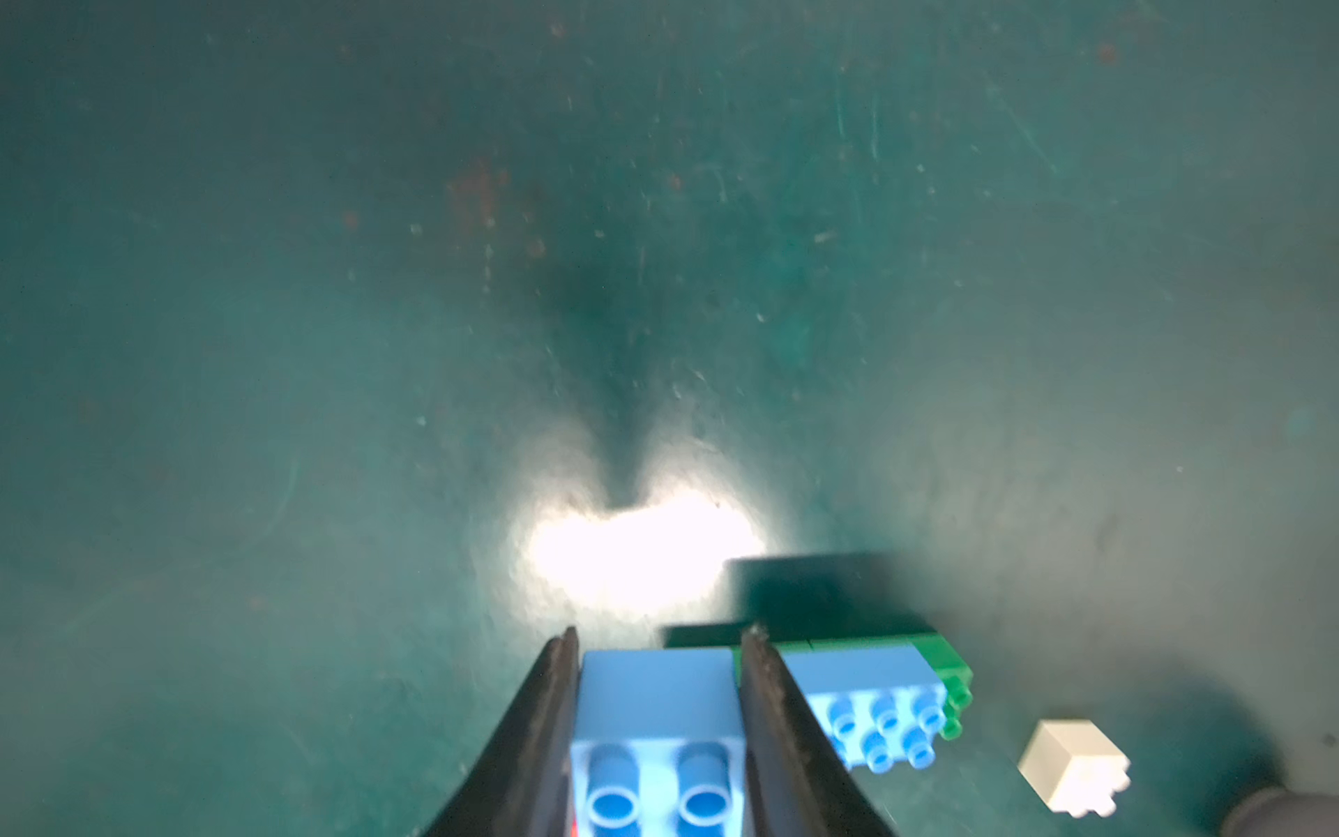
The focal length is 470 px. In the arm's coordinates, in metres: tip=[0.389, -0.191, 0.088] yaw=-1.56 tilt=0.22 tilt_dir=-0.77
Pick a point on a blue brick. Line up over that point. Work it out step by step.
Blue brick: pixel (657, 742)
Going straight down, the gripper lands at: (665, 672)
Gap right in the picture: about -0.003 m
Gap up in the picture: about 0.000 m
Picture right, in the arm's axes = (cos(yaw), sin(yaw)) = (cos(-1.56), sin(-1.56)) = (0.011, -1.000)
Picture up, in the arm's axes = (-sin(yaw), cos(yaw)) = (1.000, 0.011)
Move = gap right * picture right + gap up * picture up = -0.003 * (0.011, -1.000) + 0.000 * (1.000, 0.011) = (0.000, 0.003) m
New position = tip + move = (0.389, -0.191) + (0.000, 0.003) = (0.389, -0.188) m
Distance to move = sqrt(0.000^2 + 0.003^2) = 0.003 m
Lined up to begin with (within 0.02 m)? 0.003 < 0.02, so yes
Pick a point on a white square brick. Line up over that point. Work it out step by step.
White square brick: pixel (1071, 765)
Going straight down, the gripper lands at: (665, 672)
Gap right in the picture: about 0.207 m
Gap up in the picture: about -0.145 m
Picture right, in the arm's axes = (cos(yaw), sin(yaw)) = (cos(-1.56), sin(-1.56)) = (0.011, -1.000)
Picture up, in the arm's axes = (-sin(yaw), cos(yaw)) = (1.000, 0.011)
Move = gap right * picture right + gap up * picture up = 0.207 * (0.011, -1.000) + (-0.145) * (1.000, 0.011) = (-0.143, -0.209) m
New position = tip + move = (0.389, -0.191) + (-0.143, -0.209) = (0.246, -0.400) m
Distance to move = sqrt((-0.143)^2 + (-0.209)^2) = 0.253 m
Lined up to begin with (within 0.02 m)? 0.253 >= 0.02, so no
